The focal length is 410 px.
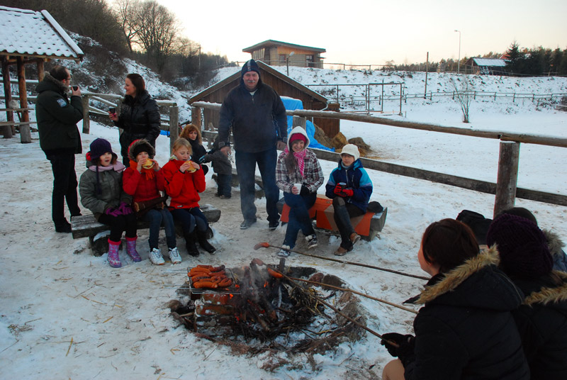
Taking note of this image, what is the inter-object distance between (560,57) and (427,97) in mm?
25470

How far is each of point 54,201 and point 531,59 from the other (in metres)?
56.4

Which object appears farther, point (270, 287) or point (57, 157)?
point (57, 157)

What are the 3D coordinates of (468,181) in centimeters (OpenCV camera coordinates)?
(209, -10, 468)

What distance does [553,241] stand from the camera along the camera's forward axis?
7.44ft

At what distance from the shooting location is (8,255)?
4.08m

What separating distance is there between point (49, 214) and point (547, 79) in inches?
2103

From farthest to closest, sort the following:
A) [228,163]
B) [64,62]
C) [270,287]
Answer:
1. [64,62]
2. [228,163]
3. [270,287]

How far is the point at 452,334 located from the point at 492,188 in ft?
11.0

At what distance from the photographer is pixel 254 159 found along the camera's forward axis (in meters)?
5.31

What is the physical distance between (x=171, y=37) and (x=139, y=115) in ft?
129

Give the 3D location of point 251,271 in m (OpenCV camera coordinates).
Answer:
(-0.26, 0.67, 3.40)

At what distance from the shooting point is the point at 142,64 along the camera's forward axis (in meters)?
35.2

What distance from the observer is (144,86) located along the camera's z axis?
5.29 metres

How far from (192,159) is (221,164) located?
0.46 m

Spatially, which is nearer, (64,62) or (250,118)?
(250,118)

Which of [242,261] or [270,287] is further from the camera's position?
[242,261]

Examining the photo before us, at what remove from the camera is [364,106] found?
3531cm

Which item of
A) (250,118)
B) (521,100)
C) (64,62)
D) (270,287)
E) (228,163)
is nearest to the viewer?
(270,287)

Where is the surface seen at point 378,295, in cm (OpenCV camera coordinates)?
(80, 89, 349)

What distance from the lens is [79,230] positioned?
398cm

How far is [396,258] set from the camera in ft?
14.3

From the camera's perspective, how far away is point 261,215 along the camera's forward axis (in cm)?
584
